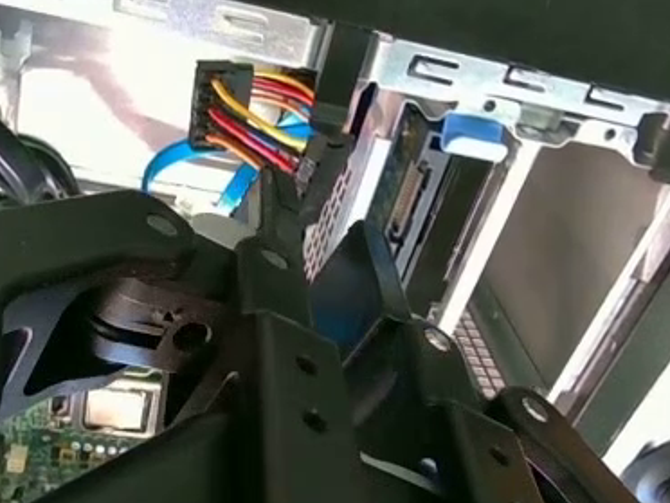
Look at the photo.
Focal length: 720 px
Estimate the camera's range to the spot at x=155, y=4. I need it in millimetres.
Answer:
around 154 millimetres
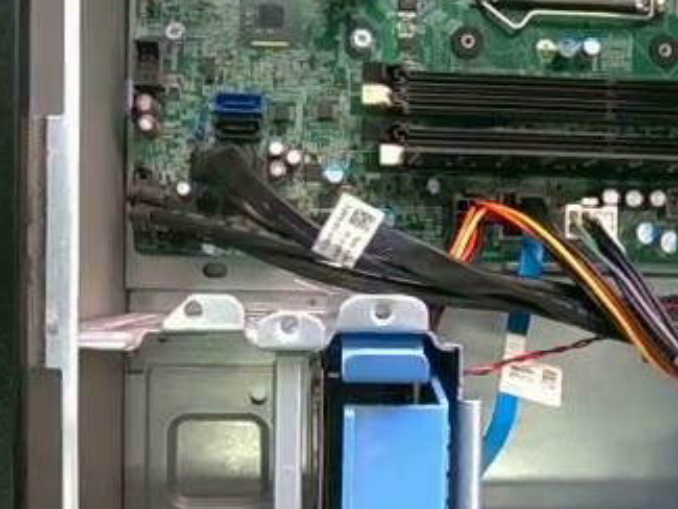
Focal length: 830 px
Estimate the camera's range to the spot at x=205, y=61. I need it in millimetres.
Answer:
around 298 millimetres
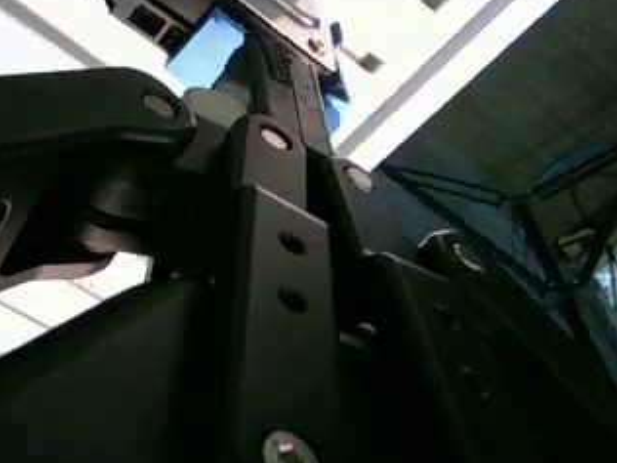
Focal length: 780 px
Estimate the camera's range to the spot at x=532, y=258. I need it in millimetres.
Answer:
around 1295 millimetres
